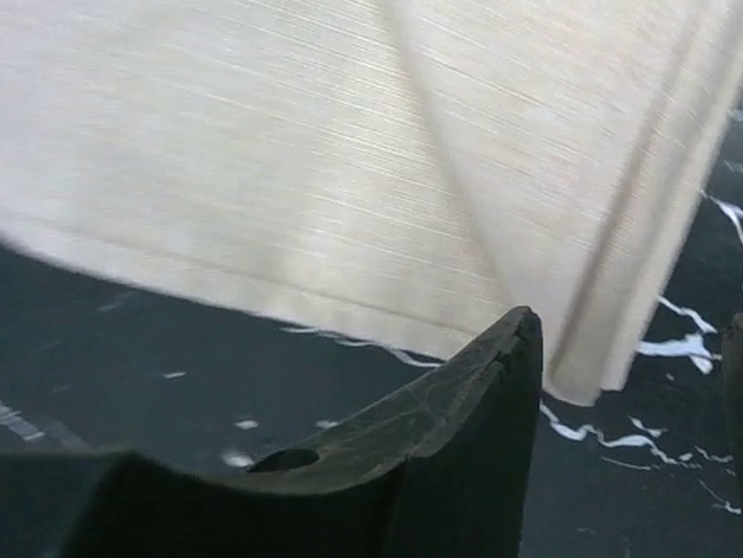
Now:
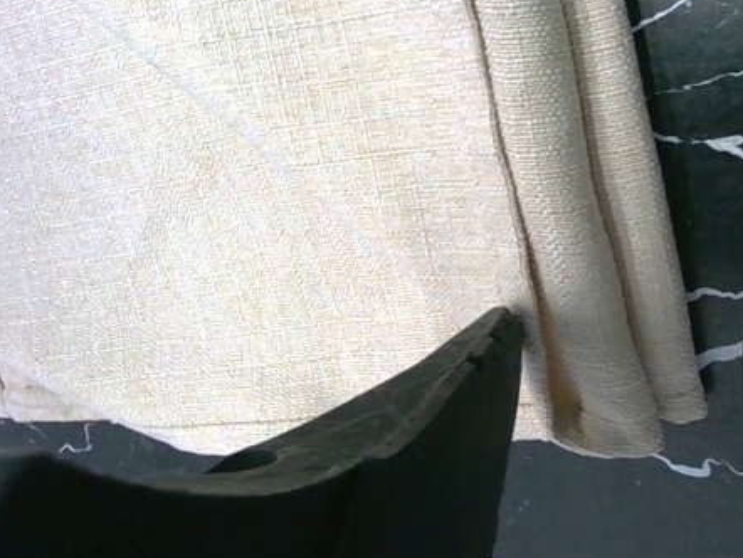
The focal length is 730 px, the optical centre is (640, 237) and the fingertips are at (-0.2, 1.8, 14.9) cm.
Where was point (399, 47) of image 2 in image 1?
[583, 34]
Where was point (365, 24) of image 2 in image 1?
[567, 3]
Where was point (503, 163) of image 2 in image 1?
[635, 156]
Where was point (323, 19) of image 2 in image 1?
out of view
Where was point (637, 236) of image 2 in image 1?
[664, 243]
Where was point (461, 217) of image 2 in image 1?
[556, 176]
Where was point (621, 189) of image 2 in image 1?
[672, 208]
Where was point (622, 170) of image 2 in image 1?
[680, 197]
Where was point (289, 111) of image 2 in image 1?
[458, 18]
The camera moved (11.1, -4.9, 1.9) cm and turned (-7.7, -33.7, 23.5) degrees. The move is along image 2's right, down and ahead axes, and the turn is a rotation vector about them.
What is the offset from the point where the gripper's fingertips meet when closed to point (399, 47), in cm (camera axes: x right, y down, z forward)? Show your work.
In image 1: (583, 34)
Lens distortion: small
With the camera's turn undone = (583, 34) rotated by (7.7, 33.7, -23.5) degrees = (924, -154)
Parallax in x = 924 - 399 = 525 px
Pixels from centre = 924 - 640 = 284 px
Depth = (focal length * move right - pixels from centre * move ahead) / parallax = (730 * 11.1 - 284 * 1.9) / 525 = (8103 - 539.6) / 525 = 7563.4 / 525 = 14.4 cm
Right of the camera = (x - centre x) * depth / focal length = (399 - 640) * 14.4 / 730 = -4.8 cm
Down from the camera = (y - centre y) * depth / focal length = (47 - 237) * 14.4 / 730 = -3.7 cm
Offset = (right, down, depth) - fingertips = (-4.8, -3.7, 14.4) - (-0.2, 1.8, 14.9) = (-4.6, -5.5, -0.5) cm
Between the fingers? no
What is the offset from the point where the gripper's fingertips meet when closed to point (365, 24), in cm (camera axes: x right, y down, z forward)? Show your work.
In image 1: (567, 3)
Lens distortion: small
With the camera's turn undone = (567, 3) rotated by (7.7, 33.7, -23.5) degrees = (892, -175)
Parallax in x = 892 - 365 = 527 px
Pixels from centre = 892 - 640 = 252 px
Depth = (focal length * move right - pixels from centre * move ahead) / parallax = (730 * 11.1 - 252 * 1.9) / 527 = (8103 - 478.8) / 527 = 7624.2 / 527 = 14.5 cm
Right of the camera = (x - centre x) * depth / focal length = (365 - 640) * 14.5 / 730 = -5.5 cm
Down from the camera = (y - centre y) * depth / focal length = (24 - 237) * 14.5 / 730 = -4.2 cm
Offset = (right, down, depth) - fingertips = (-5.5, -4.2, 14.5) - (-0.2, 1.8, 14.9) = (-5.3, -6.0, -0.4) cm
Between the fingers? no
